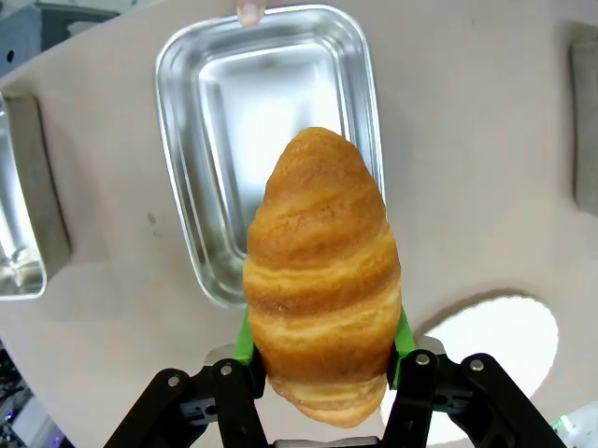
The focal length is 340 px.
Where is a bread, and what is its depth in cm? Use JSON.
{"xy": [322, 270], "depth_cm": 10.4}
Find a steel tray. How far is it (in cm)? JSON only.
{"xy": [239, 89], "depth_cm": 22.7}
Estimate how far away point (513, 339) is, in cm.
30.3
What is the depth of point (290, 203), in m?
0.103
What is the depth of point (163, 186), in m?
0.254
